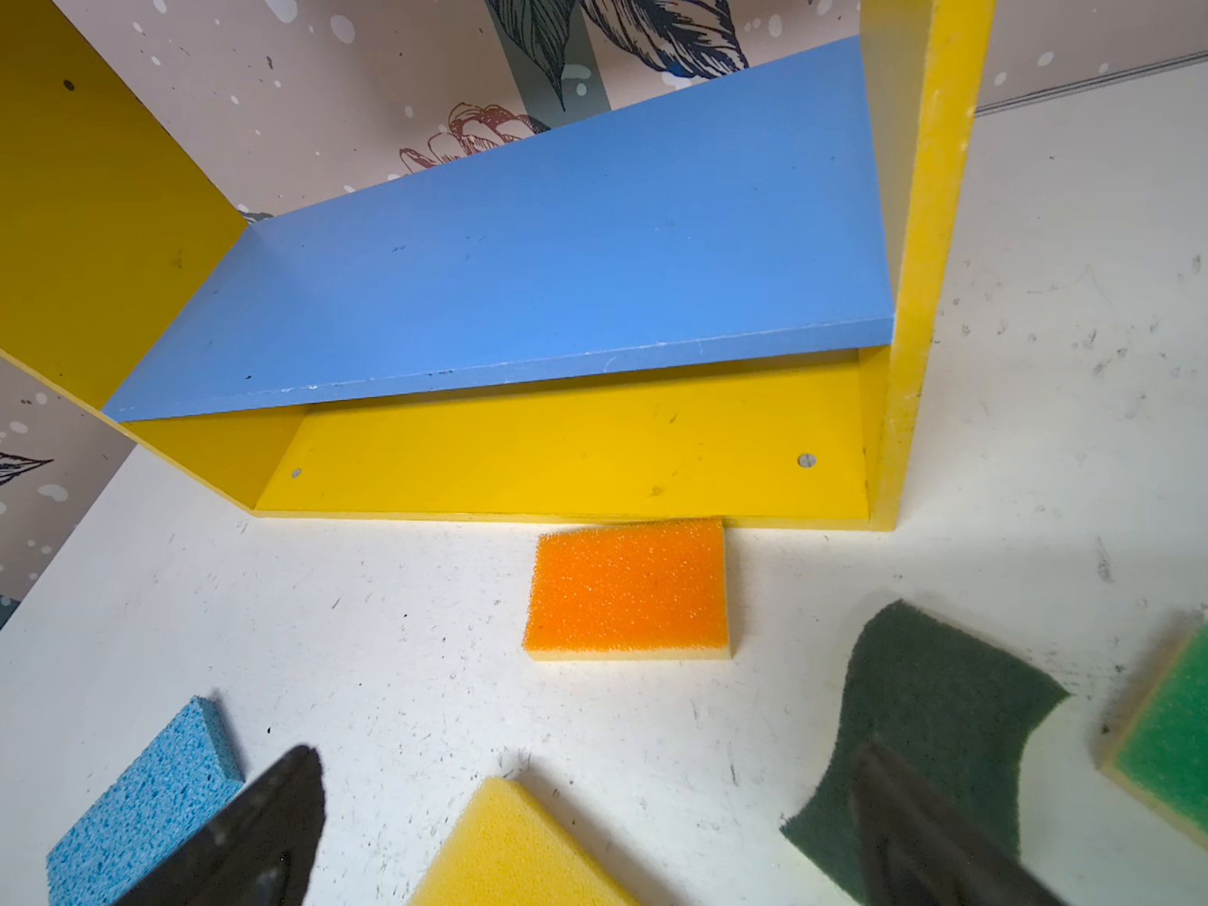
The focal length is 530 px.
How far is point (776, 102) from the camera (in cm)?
27.6
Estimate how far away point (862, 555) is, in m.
0.283
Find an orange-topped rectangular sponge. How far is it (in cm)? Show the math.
Pixel: (627, 587)
Endpoints: (530, 598), (726, 588)
Apparent span = √((726 - 530)² + (598 - 588)²) = 196 px
True span ≈ 11.4 cm
Distance = focal length × true span / apparent span = 530 × 11.4 / 196 = 30.8 cm
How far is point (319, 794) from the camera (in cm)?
9.4
